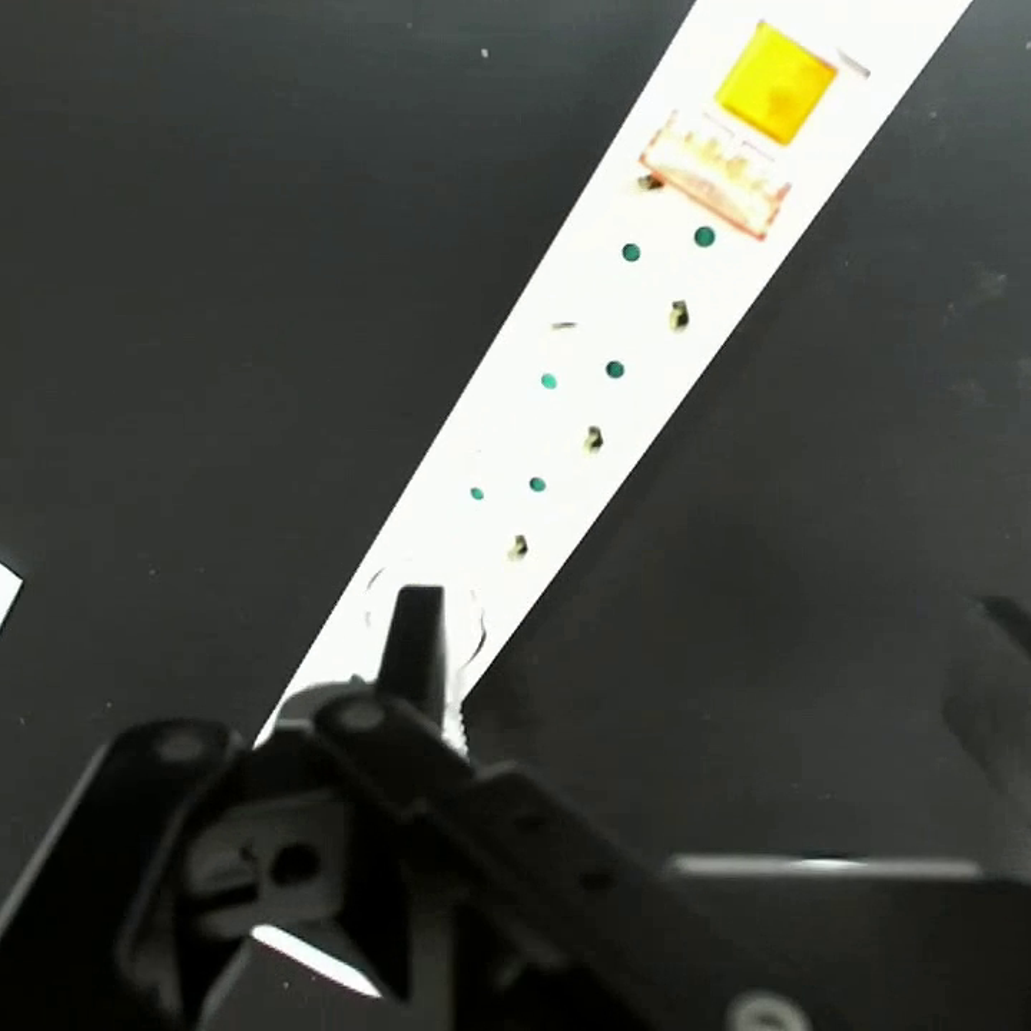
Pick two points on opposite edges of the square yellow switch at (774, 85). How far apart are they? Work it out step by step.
True span ≈ 2.0 cm
Opposite edges: (738, 62), (813, 110)
Span in pixels = √((813 - 738)² + (110 - 62)²) = 89 px
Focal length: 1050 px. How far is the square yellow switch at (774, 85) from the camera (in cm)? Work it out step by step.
Depth = focal length × true span / span in pixels = 1050 × 2.0 / 89 = 23.6 cm
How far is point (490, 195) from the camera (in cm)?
30.1
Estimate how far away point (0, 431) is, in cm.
37.7
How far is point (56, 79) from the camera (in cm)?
31.5
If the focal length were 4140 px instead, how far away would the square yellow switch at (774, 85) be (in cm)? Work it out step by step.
Depth = focal length × true span / span in pixels = 4140 × 2.0 / 89 = 93.0 cm
